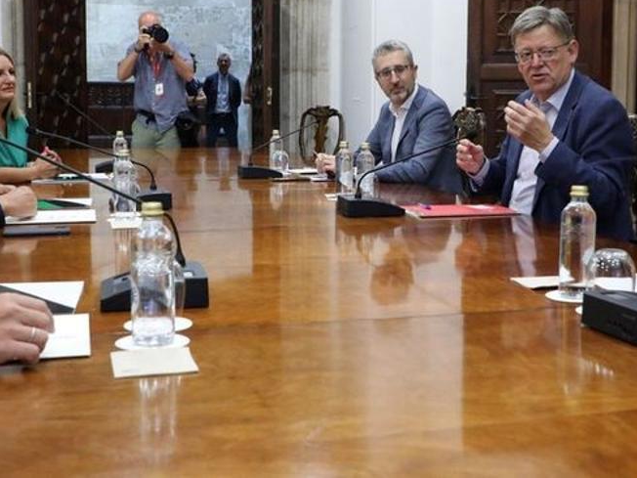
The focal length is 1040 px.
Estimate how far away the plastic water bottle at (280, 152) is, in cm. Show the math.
Edge pixels: (278, 130), (279, 173)
Real size ≈ 19.8 cm
Apparent size = √((279 − 278)² + (173 − 130)²) = 43 px
Depth = focal length × real size / apparent size = 1040 × 19.8 / 43 = 478.9 cm
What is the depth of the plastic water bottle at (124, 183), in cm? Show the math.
Edge pixels: (127, 148), (122, 213)
Real size ≈ 22.1 cm
Apparent size = √((127 − 122)² + (213 − 148)²) = 65 px
Depth = focal length × real size / apparent size = 1040 × 22.1 / 65 = 353.6 cm
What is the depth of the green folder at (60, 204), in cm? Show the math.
Edge pixels: (37, 206), (89, 206)
Real size ≈ 16.3 cm
Apparent size = 89 − 37 = 52 px
Depth = focal length × real size / apparent size = 1040 × 16.3 / 52 = 326.0 cm
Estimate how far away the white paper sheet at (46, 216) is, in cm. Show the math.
Edge pixels: (5, 218), (97, 216)
Real size ≈ 25.8 cm
Apparent size = √((97 − 5)² + (218 − 216)²) = 92 px
Depth = focal length × real size / apparent size = 1040 × 25.8 / 92 = 291.7 cm
